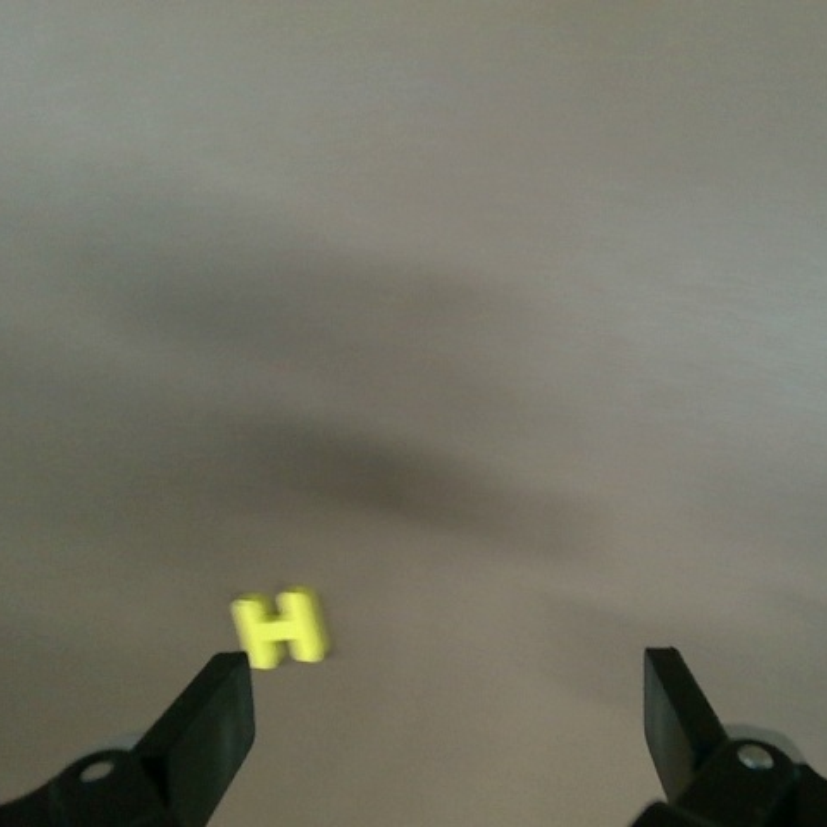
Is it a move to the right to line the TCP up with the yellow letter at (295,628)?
No

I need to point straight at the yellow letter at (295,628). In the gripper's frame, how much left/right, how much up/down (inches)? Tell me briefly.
Go 2.8 in left and 1.6 in down.

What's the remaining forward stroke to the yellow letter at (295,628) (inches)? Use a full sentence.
Depth-wise, along the approach, the yellow letter at (295,628) lies in front of the fingers by 4.3 in.

